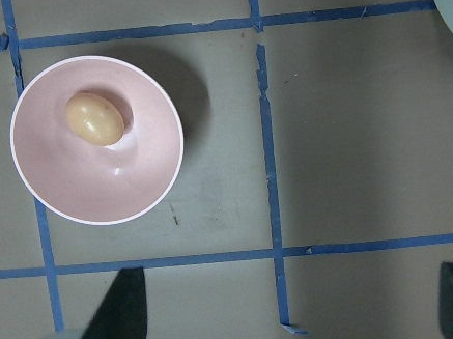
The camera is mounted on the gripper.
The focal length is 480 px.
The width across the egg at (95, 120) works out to 5.7 centimetres.
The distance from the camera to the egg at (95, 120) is 44.0 centimetres.
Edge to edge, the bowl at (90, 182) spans 14.6 centimetres.
